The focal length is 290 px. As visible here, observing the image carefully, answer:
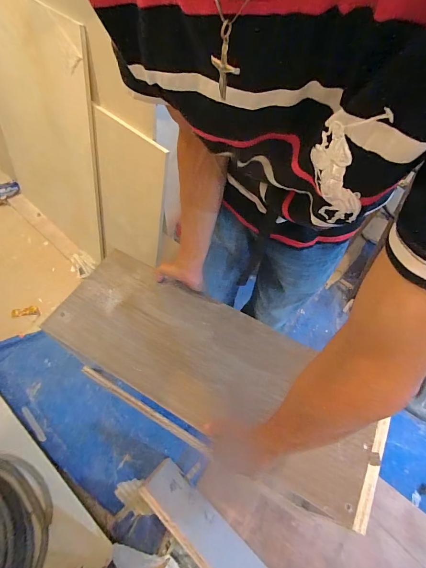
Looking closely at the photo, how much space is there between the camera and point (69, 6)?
0.744m

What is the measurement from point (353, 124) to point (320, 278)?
0.476 m

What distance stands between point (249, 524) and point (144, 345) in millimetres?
821

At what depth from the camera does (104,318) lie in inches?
25.10

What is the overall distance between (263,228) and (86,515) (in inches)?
40.96

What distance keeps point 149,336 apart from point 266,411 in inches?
11.03

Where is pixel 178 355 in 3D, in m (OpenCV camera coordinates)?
(-0.072, 0.149, 0.602)

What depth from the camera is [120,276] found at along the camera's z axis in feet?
2.329

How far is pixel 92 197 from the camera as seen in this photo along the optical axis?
1198 millimetres

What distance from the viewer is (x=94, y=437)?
41.39 inches

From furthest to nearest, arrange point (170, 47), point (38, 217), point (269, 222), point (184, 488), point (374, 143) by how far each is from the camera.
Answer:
1. point (38, 217)
2. point (184, 488)
3. point (269, 222)
4. point (170, 47)
5. point (374, 143)

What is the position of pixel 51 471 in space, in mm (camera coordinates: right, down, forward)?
(-536, 622, 962)

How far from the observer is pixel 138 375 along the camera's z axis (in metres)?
0.566

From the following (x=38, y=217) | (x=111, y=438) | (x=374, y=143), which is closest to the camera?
(x=374, y=143)

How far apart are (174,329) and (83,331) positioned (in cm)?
19.6

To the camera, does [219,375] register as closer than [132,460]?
Yes

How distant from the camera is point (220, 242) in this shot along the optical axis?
2.047 feet

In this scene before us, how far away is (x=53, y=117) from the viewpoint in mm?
1087

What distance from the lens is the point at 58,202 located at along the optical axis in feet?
4.425

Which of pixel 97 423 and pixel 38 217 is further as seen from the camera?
pixel 38 217

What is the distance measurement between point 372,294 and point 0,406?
1282mm

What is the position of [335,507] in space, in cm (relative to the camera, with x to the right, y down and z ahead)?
(19.9, 36.2, 46.8)

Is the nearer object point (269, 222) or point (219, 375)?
point (269, 222)
